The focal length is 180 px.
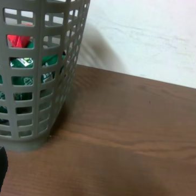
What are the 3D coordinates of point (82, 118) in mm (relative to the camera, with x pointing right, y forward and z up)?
(-33, 385, -45)

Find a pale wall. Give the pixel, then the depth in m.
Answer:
(179,44), 0.548 m

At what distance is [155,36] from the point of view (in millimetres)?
547

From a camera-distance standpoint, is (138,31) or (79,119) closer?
(79,119)

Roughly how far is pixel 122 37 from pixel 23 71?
43.5cm

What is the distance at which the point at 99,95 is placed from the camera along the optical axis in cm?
47.7

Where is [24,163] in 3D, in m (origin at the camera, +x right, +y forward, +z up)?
(-0.112, 0.276, -0.101)

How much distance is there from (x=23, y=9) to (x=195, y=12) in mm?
521

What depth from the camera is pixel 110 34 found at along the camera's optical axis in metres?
0.563

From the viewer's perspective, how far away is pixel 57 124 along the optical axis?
359 mm

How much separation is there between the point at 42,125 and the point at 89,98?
8.04 inches

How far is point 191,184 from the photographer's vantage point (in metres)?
0.284

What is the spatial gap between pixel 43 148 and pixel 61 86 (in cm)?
11.3

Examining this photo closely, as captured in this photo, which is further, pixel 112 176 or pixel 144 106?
pixel 144 106

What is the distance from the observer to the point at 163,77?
0.612m

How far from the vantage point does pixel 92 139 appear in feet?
1.114

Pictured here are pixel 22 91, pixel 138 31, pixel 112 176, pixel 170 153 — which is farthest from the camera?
pixel 138 31

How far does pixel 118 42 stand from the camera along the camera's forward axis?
0.571m
